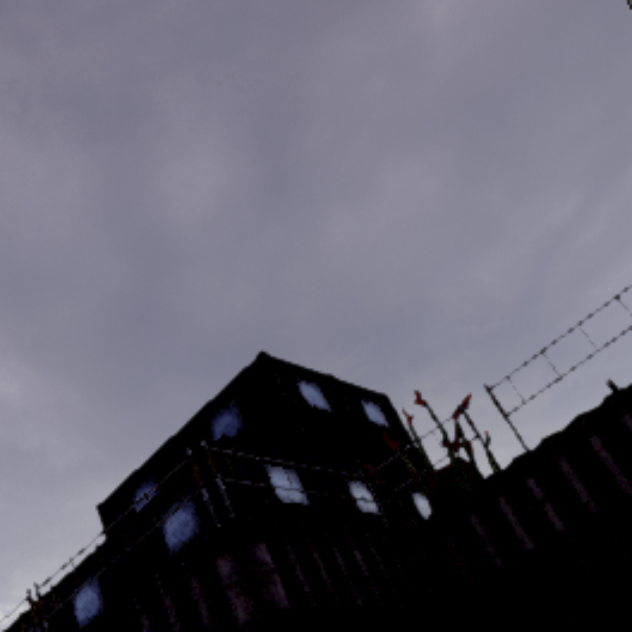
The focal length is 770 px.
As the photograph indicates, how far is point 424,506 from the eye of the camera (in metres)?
16.9

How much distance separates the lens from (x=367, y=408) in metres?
18.3

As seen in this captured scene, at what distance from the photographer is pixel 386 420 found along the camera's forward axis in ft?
61.3

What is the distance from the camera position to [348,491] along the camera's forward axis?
14673 millimetres

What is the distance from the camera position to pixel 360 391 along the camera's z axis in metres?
18.7

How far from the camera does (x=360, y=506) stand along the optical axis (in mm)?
14634

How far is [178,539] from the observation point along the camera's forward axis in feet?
41.3
